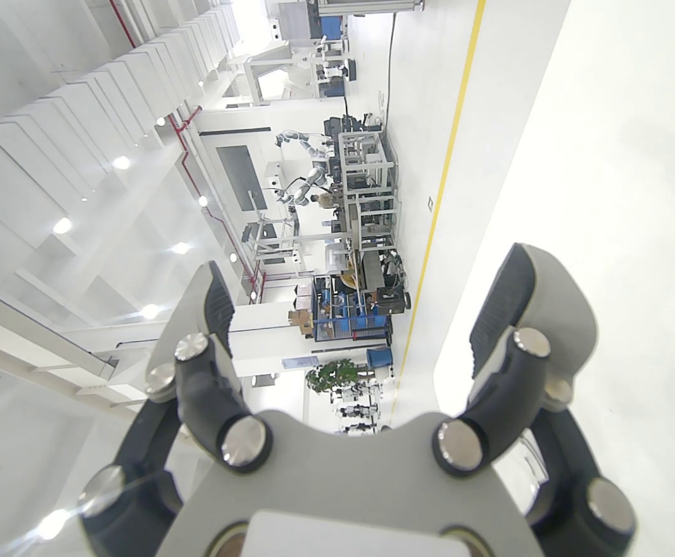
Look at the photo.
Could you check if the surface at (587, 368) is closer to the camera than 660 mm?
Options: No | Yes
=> Yes
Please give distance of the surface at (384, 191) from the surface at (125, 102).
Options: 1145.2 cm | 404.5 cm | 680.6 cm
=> 404.5 cm
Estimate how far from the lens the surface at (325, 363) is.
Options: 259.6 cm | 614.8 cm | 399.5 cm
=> 614.8 cm
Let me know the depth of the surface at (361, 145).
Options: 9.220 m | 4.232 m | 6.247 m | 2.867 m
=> 4.232 m
